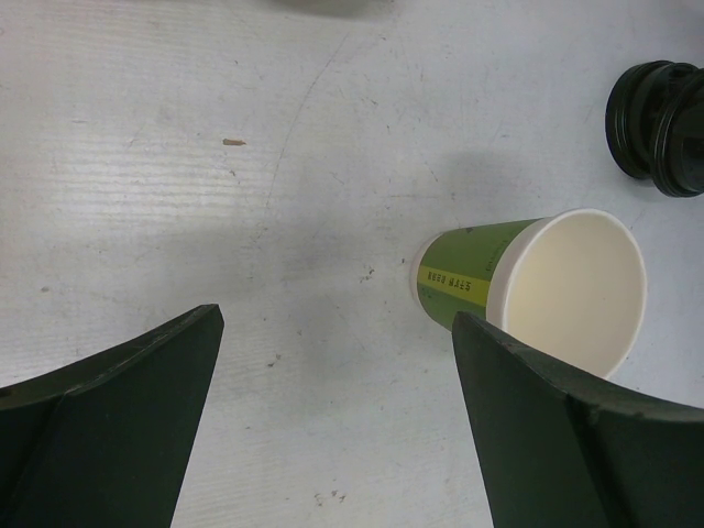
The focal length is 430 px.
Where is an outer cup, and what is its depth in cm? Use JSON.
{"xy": [561, 281], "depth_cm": 23.6}
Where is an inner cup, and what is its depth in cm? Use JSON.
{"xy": [573, 305], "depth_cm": 23.3}
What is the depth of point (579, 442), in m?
0.07
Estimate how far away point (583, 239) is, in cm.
21.2
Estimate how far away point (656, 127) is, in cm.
30.8
